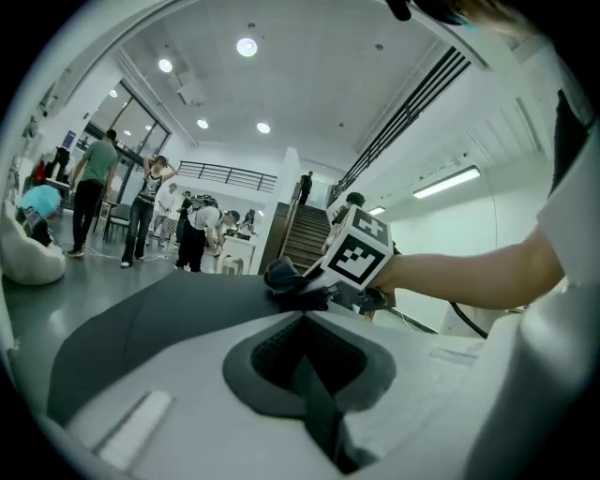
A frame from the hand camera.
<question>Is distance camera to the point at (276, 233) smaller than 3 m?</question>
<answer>Yes</answer>
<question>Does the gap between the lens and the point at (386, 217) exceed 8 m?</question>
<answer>No</answer>
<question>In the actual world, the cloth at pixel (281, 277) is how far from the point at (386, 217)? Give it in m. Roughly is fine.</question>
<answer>About 4.2 m</answer>
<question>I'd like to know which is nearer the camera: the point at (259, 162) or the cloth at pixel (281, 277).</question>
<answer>The cloth at pixel (281, 277)</answer>
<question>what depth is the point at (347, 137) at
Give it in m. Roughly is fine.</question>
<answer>About 4.8 m</answer>
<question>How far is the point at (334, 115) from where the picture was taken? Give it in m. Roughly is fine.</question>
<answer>About 4.0 m</answer>
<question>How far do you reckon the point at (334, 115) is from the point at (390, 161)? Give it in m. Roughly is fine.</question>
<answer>About 3.8 m</answer>
